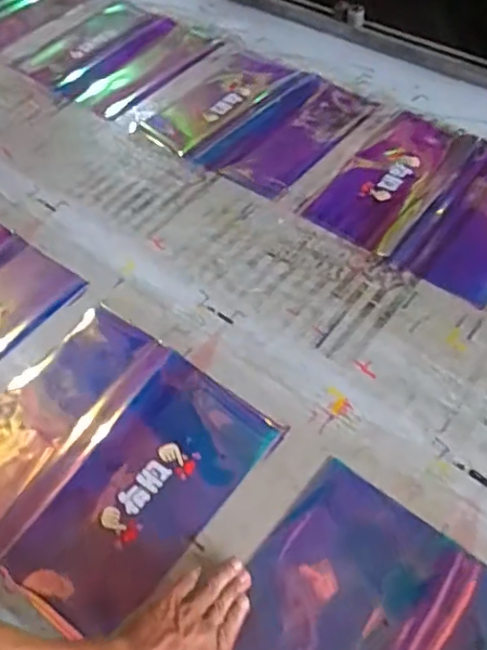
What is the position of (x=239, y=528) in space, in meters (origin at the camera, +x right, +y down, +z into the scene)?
(-0.004, 0.207, 0.667)

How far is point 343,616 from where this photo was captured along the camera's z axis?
0.632m

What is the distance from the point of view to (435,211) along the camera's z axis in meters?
0.902

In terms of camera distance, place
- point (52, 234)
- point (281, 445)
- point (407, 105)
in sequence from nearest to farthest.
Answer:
point (281, 445)
point (52, 234)
point (407, 105)

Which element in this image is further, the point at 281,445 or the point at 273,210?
the point at 273,210

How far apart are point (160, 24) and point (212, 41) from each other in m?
0.122

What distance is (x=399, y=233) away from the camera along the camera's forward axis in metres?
0.874

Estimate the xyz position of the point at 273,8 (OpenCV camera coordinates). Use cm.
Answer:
(6.1, -64.4, 126.1)

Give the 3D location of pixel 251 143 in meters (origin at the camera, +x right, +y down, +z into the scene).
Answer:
(0.013, -0.291, 1.007)

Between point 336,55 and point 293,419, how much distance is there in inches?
28.22

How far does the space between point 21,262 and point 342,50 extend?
683 mm

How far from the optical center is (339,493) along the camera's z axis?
68.3 centimetres

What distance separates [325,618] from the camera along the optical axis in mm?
634

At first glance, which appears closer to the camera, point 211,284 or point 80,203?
point 211,284

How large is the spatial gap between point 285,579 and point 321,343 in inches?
10.70

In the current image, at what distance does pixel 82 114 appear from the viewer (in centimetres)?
106.2

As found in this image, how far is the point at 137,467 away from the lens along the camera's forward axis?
71.3cm

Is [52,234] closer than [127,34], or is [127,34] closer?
[52,234]

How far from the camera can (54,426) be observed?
0.747 m

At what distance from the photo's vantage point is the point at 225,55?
1161 mm

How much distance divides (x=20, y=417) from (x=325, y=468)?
0.358 metres

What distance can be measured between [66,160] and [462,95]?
66.0cm

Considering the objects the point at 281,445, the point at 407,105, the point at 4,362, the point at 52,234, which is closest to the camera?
the point at 281,445
